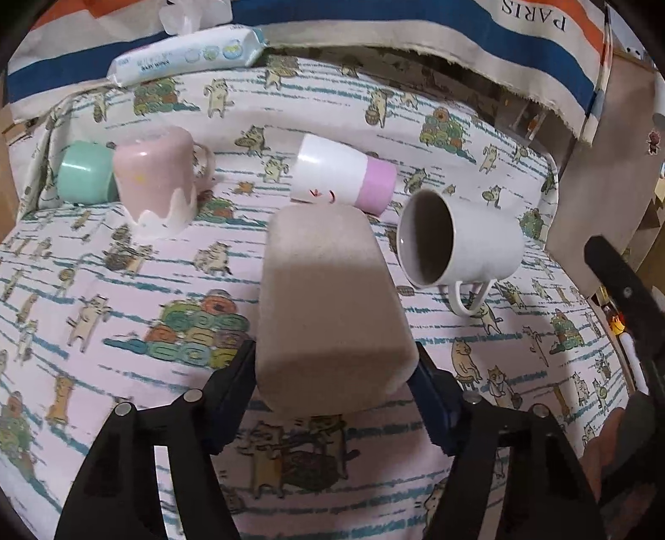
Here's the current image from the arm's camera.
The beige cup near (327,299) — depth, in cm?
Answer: 9.9 cm
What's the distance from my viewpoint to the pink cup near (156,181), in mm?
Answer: 173 mm
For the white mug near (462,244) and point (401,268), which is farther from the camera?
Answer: Point (401,268)
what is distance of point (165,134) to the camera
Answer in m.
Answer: 0.176 m
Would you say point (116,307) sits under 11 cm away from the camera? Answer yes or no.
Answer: No
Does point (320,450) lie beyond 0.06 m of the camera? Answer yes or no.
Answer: Yes
